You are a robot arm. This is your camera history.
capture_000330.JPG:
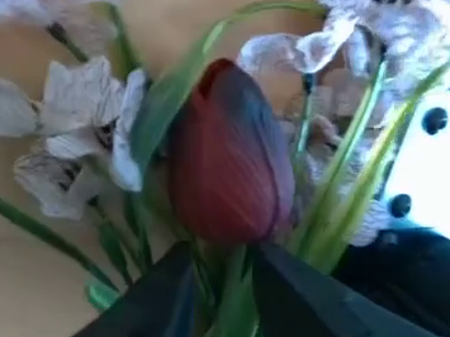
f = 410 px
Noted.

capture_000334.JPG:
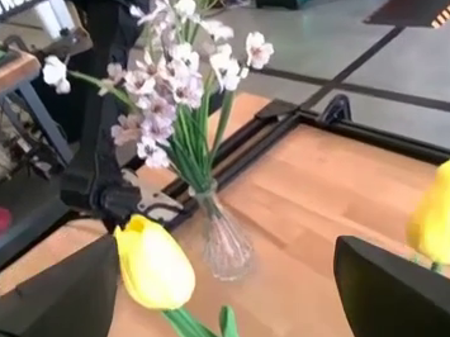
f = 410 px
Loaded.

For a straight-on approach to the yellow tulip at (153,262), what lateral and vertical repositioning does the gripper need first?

27 mm to the left, 46 mm down

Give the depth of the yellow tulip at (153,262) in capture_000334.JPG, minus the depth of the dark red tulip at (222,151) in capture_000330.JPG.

94 mm

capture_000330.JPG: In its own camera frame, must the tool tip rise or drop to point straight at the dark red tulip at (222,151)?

up

